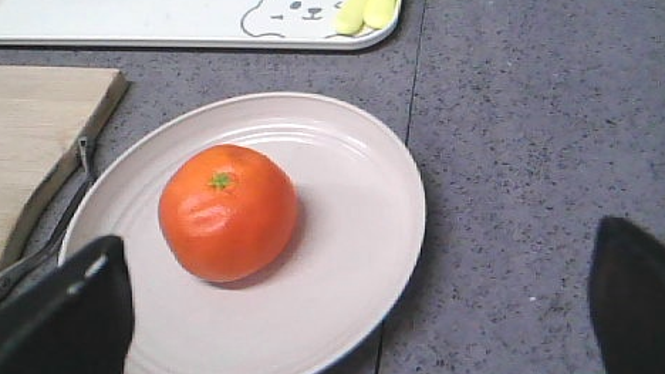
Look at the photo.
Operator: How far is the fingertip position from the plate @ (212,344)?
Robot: Looks like 26.6 cm.
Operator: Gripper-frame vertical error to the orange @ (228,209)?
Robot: Move the gripper 10.9 cm down.
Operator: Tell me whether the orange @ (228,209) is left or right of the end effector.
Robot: Left, no doubt.
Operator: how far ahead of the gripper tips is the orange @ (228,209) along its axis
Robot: Around 20.7 cm forward.
